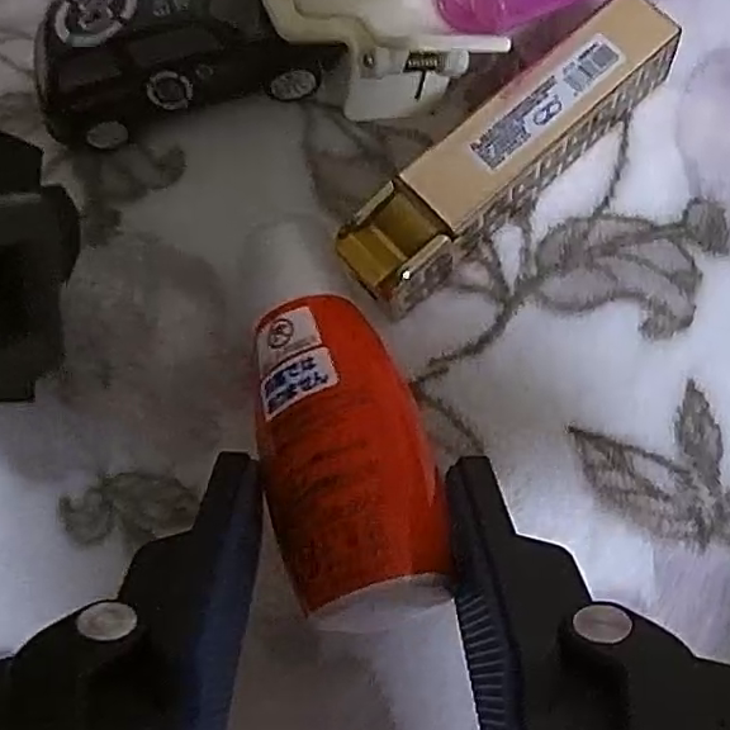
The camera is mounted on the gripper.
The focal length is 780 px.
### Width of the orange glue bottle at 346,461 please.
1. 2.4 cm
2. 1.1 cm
1. 2.4 cm

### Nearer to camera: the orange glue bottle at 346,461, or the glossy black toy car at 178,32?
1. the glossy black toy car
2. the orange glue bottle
2. the orange glue bottle

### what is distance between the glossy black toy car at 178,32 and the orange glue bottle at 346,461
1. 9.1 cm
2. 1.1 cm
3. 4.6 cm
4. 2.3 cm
1. 9.1 cm

